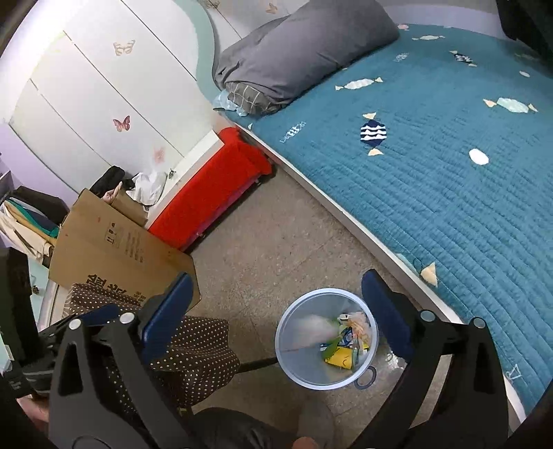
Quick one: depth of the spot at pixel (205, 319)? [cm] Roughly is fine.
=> 43cm.
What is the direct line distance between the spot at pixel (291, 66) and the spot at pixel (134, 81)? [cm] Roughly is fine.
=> 99cm.
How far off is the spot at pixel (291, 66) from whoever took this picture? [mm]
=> 635mm.
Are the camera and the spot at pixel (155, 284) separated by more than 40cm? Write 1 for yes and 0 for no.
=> 1
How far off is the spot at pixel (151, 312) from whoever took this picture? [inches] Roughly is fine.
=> 3in.
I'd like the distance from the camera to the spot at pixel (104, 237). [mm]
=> 727mm.
